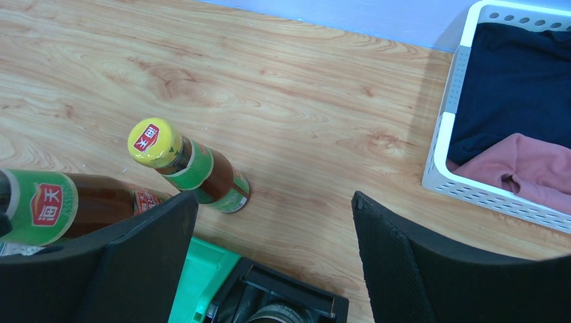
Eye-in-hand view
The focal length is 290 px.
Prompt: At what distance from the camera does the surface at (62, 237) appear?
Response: Approx. 15.6 cm

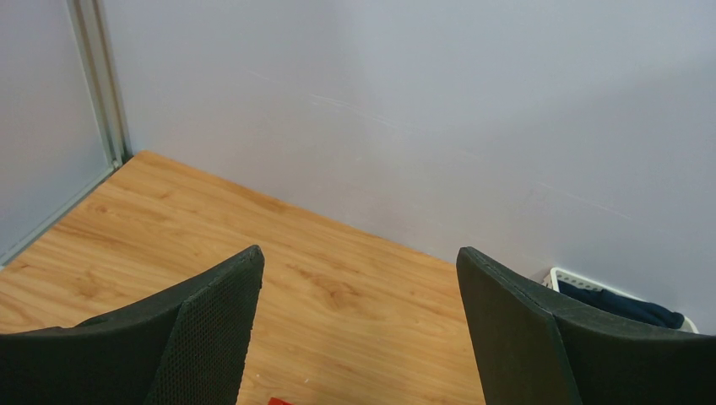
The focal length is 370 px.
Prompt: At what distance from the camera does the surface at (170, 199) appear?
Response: Approx. 61.8 cm

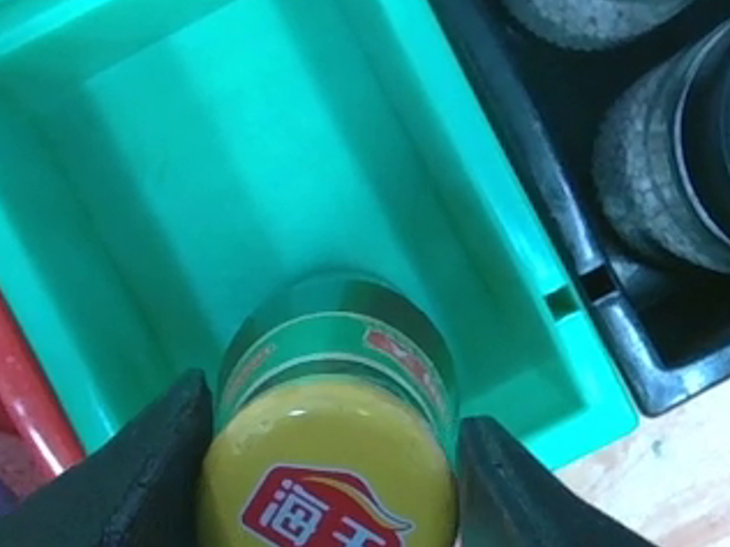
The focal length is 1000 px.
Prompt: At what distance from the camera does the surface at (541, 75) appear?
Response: Approx. 30.9 cm

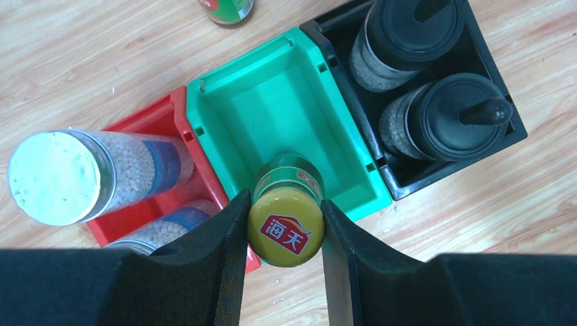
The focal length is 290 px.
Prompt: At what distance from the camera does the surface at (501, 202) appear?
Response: Approx. 31.6 cm

